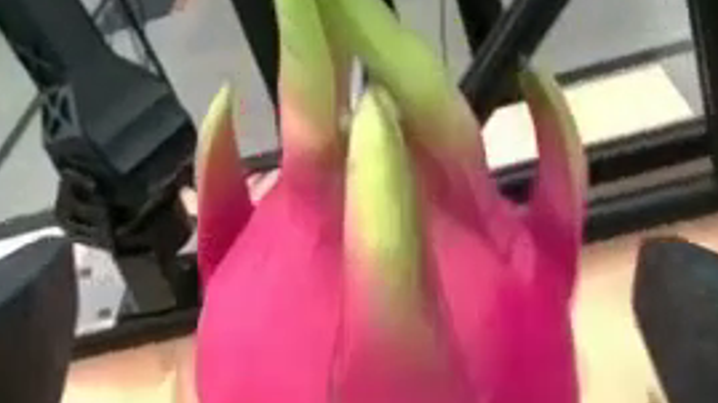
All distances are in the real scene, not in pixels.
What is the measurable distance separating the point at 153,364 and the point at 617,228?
0.289m

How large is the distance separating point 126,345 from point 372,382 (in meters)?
0.450

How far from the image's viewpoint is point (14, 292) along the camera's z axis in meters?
0.088

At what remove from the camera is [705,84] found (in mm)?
475

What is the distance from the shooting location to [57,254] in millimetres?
102

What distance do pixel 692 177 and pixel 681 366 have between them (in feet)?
1.444

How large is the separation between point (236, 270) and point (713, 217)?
40.9 centimetres

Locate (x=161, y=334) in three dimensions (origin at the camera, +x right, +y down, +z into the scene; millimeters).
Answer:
(-128, 85, 551)

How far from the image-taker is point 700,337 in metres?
0.098

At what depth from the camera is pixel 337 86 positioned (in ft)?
0.472

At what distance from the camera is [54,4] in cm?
47.0

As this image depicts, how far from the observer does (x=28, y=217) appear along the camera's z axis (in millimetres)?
2683

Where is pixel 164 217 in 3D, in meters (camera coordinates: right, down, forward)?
(-0.124, 0.010, 0.540)

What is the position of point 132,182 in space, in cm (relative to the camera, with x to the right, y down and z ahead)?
(-13.5, -1.1, 50.2)

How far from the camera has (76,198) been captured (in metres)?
0.518

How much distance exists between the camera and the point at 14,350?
8.8cm
